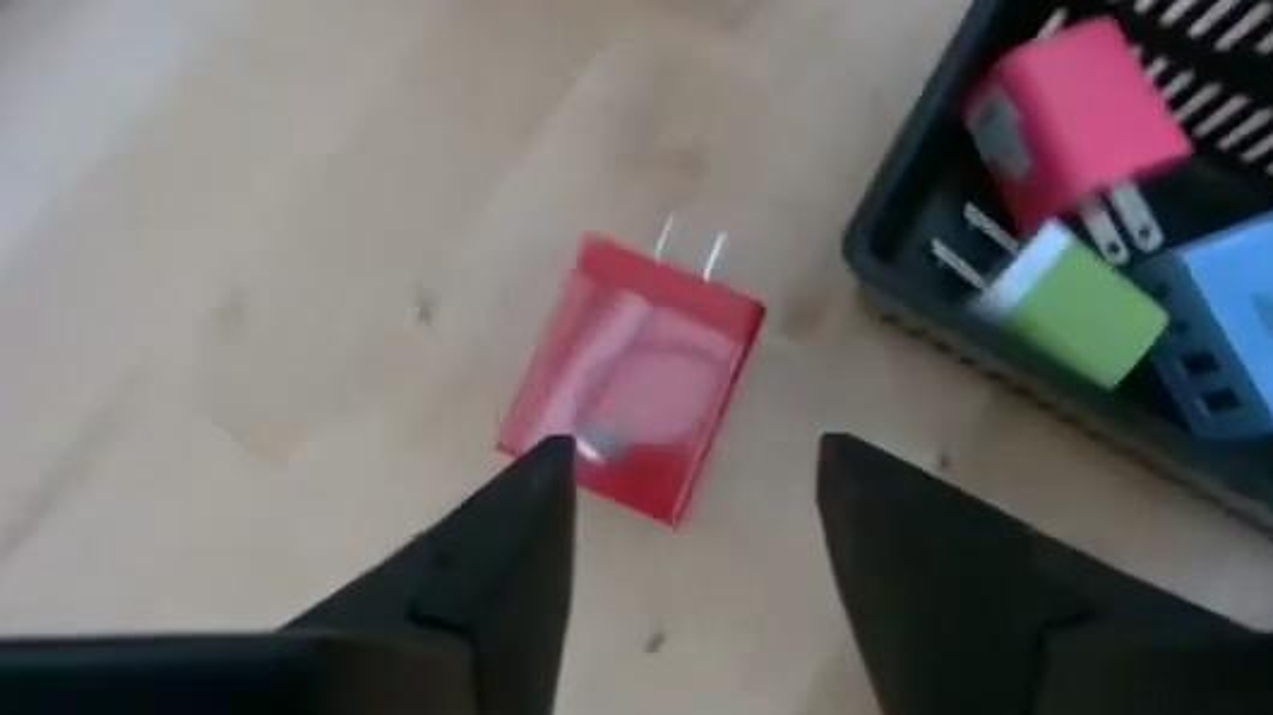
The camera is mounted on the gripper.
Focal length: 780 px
Before I pick it up, is the red charger at (632, 375) wider than 1.9 centimetres? (yes/no)
Yes
